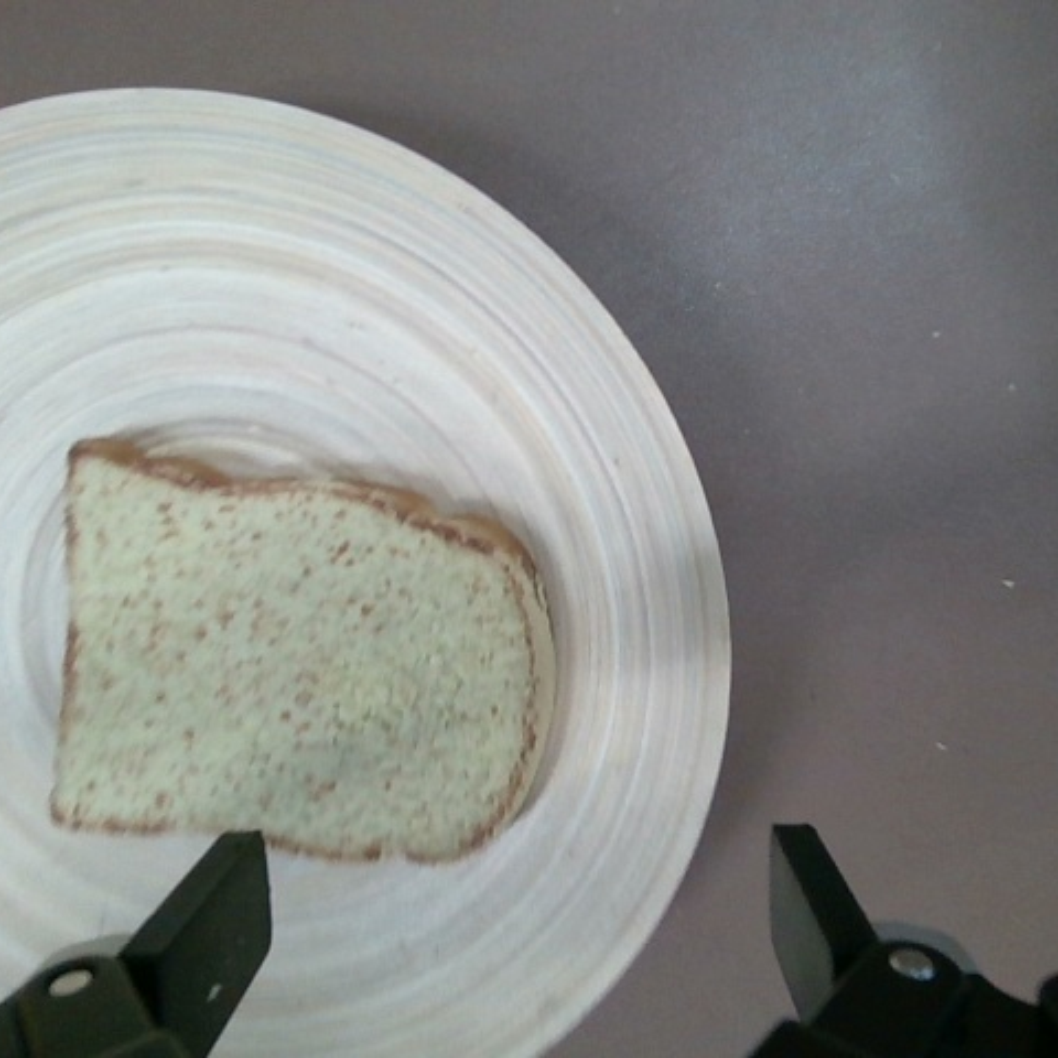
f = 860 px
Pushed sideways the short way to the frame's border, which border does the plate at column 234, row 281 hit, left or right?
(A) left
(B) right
A

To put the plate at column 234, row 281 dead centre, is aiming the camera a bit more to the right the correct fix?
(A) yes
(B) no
B

